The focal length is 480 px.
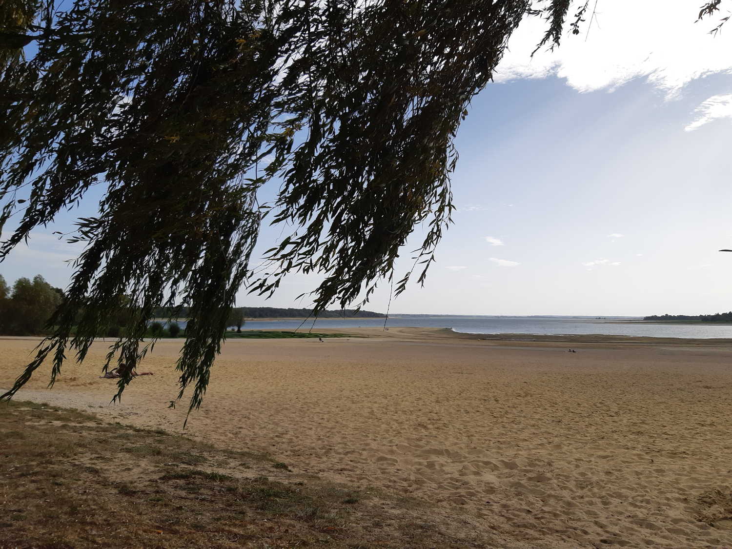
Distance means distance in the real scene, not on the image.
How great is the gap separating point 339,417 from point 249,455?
3381mm

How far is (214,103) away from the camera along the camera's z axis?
367 centimetres

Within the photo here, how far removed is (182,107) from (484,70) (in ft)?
7.73

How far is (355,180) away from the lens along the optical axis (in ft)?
11.5

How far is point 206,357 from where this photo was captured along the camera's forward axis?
4168mm

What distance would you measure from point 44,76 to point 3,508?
378 cm

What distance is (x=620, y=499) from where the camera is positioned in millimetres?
5809

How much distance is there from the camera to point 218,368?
19391 mm

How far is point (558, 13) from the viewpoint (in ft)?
14.6

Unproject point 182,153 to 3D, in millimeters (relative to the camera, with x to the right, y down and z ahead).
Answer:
(-1239, -815, 3229)

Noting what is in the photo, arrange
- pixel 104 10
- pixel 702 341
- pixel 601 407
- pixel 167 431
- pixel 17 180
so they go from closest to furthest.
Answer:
pixel 104 10, pixel 17 180, pixel 167 431, pixel 601 407, pixel 702 341

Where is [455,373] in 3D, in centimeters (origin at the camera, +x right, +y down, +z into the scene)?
(353, 390, 1891)

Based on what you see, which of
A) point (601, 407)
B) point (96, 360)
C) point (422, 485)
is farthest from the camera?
point (96, 360)

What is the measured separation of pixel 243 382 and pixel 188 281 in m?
12.2

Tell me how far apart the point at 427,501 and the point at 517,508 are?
1.04m

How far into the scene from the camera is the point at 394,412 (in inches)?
434

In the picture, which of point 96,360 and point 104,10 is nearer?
point 104,10

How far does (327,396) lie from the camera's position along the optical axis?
13000mm

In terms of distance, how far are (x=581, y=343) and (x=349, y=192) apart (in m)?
43.9

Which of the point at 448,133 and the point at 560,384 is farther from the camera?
the point at 560,384

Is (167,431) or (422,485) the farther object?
(167,431)

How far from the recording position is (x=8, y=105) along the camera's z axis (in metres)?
3.51

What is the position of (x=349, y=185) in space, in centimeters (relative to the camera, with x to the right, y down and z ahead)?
(-12, -66, 352)
